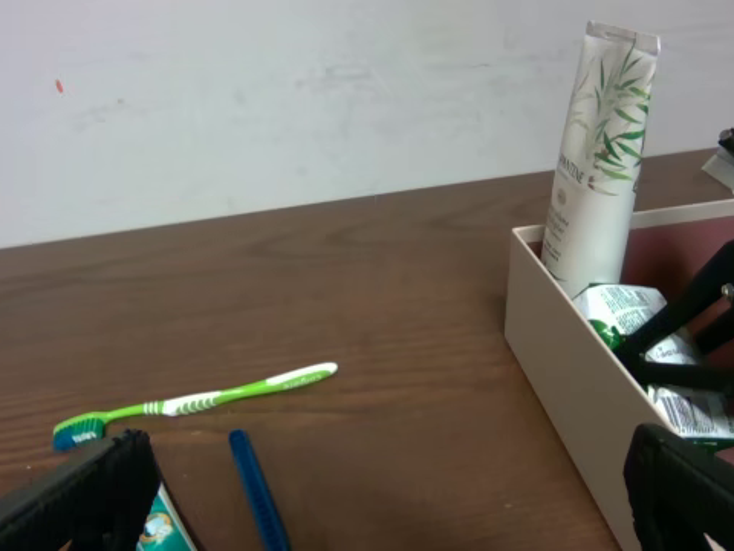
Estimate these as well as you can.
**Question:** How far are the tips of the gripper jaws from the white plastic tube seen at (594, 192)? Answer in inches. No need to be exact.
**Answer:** about 8 in

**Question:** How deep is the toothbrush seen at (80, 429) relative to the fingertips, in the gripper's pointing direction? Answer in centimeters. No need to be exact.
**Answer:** about 17 cm

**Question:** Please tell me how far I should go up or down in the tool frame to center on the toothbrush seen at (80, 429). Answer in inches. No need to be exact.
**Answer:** 6 in down

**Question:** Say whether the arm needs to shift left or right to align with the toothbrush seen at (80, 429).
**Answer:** left

